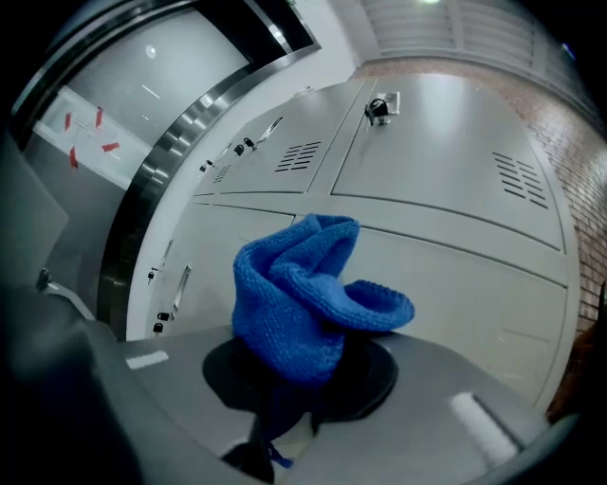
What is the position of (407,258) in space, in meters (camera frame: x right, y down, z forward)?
(0.076, 0.012, 0.093)

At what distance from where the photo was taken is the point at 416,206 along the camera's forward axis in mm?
102

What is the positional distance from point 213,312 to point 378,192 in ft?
0.818

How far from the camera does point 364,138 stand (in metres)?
0.158

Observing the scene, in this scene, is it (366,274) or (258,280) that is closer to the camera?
(258,280)

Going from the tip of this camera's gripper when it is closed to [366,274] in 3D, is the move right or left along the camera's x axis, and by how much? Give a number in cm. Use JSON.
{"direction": "right", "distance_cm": 5.4}

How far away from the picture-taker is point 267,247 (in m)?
0.075

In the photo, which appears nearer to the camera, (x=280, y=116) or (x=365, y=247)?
(x=365, y=247)

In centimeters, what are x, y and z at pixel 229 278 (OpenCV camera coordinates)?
(-10.0, 4.8, 17.6)

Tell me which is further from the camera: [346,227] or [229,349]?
[346,227]

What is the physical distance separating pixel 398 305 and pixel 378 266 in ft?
0.137

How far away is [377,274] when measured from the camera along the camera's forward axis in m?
0.100

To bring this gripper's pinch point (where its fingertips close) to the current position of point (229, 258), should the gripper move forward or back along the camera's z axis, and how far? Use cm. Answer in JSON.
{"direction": "forward", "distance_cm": 8.6}

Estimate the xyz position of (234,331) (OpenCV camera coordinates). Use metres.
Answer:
(-0.037, 0.047, 0.064)

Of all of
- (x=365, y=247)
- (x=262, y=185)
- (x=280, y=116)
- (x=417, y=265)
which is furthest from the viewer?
(x=280, y=116)

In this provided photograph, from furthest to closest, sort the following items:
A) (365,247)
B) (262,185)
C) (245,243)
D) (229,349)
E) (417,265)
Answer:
1. (262,185)
2. (245,243)
3. (365,247)
4. (417,265)
5. (229,349)

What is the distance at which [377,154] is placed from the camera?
139 mm

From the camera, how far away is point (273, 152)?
25.6cm

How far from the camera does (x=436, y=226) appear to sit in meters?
0.089

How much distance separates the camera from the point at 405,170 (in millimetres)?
117

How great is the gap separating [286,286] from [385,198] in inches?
4.55

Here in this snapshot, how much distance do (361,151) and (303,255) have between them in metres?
0.158

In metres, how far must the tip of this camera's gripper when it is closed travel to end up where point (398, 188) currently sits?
0.139

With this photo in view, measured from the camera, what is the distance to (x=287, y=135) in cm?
26.0

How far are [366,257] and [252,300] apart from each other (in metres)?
0.088

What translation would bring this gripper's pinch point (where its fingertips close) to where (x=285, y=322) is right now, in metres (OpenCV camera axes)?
(-0.001, -0.019, -0.050)

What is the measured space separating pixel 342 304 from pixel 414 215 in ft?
0.320
